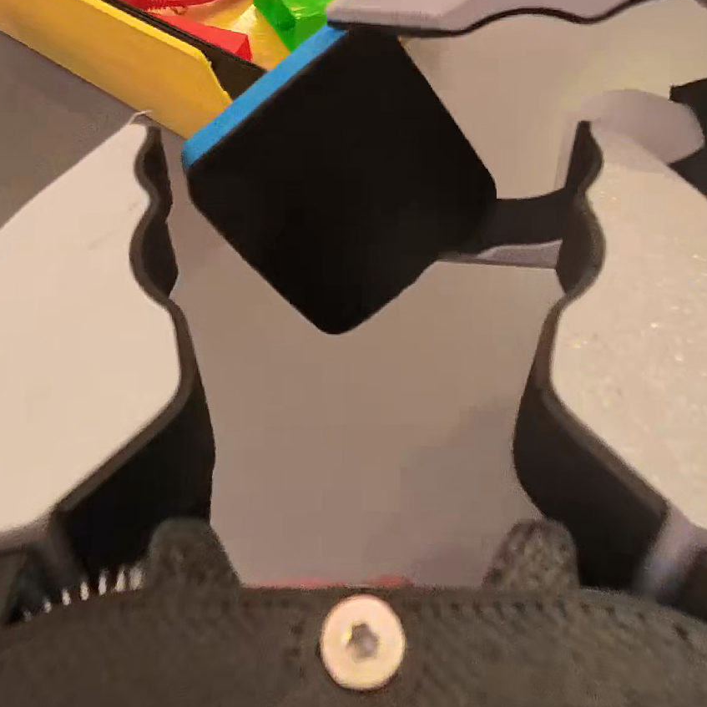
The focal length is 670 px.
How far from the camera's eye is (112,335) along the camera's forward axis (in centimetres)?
8.2

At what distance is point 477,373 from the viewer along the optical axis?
12.67 inches

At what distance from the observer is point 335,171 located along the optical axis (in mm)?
128

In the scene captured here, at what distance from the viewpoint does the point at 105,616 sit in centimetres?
5.8

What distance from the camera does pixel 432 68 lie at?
15.38 inches

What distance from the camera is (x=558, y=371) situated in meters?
0.08

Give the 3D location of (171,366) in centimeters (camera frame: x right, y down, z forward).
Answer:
(-2.0, 0.0, 7.8)

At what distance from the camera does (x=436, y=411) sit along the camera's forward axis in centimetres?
31.5

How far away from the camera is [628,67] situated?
15.33 inches

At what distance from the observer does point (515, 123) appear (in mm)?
374
